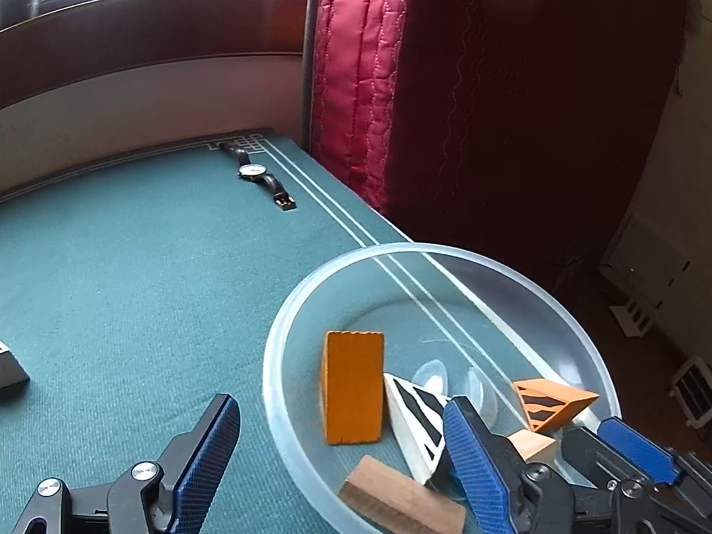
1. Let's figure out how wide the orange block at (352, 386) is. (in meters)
Somewhere near 0.032 meters.
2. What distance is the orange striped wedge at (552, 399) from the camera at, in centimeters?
I'd say 18.3 centimeters.
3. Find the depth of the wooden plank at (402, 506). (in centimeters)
I'd estimate 13.7 centimeters.
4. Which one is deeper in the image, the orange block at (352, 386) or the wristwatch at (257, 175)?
The wristwatch is further away.
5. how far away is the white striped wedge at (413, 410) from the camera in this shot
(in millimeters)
164 millimeters, roughly.
